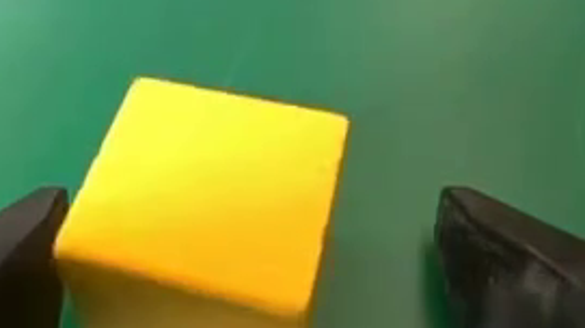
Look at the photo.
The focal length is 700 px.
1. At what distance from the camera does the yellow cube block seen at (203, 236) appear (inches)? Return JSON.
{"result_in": 3.1}
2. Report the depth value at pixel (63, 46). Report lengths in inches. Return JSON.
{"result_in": 5.1}
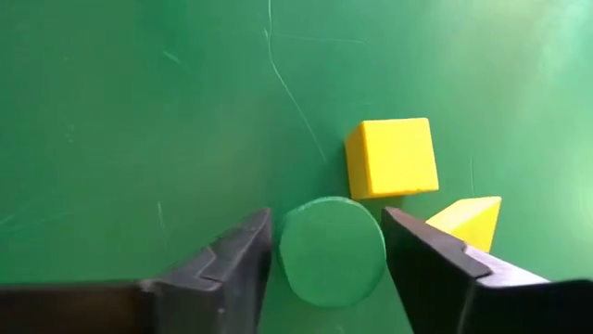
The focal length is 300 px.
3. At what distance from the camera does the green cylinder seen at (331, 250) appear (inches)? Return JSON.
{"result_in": 3.3}
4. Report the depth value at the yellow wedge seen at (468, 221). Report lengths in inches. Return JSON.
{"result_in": 5.0}
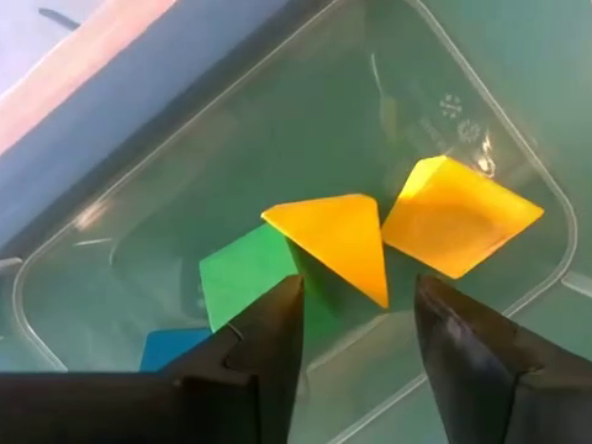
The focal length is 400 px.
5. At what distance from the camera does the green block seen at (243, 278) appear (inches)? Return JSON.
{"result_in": 4.8}
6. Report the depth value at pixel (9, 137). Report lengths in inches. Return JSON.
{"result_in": 4.9}
